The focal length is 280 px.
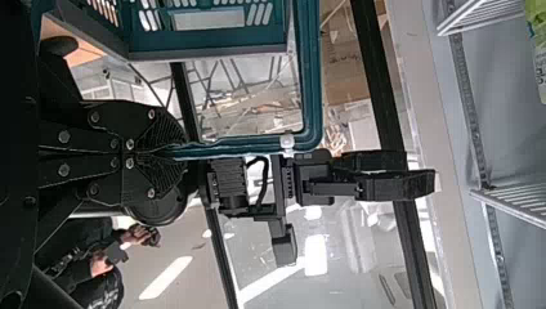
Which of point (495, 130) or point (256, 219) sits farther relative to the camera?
point (495, 130)

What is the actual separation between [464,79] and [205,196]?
18.73 inches

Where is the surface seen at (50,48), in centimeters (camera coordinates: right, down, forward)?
(-90.4, -42.8, 112.5)

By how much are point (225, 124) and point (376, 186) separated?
56.3 centimetres

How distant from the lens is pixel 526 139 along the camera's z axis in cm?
47.8

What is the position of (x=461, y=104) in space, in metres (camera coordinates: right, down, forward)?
(0.333, -0.086, 0.490)

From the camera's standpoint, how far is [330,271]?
2.407 ft

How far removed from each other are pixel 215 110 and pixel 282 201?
0.515 metres

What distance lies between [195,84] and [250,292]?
0.612m

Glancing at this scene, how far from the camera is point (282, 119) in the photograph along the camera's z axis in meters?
0.765

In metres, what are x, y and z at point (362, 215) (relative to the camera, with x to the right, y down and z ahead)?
(0.225, 0.158, 0.703)

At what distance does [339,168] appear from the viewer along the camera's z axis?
344mm

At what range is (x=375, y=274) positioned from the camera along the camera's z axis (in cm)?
71.1

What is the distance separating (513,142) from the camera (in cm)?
48.1

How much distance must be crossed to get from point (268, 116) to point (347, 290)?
0.507 metres

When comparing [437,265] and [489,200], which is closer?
[489,200]

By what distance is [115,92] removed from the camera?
2.114 metres

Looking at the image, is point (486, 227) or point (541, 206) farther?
point (486, 227)

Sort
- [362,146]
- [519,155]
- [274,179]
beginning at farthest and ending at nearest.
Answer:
[362,146] → [519,155] → [274,179]

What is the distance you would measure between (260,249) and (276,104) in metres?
0.400

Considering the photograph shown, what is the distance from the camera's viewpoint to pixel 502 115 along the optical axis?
48.0cm

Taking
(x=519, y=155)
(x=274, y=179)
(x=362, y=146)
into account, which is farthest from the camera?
(x=362, y=146)

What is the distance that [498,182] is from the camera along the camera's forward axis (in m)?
0.488
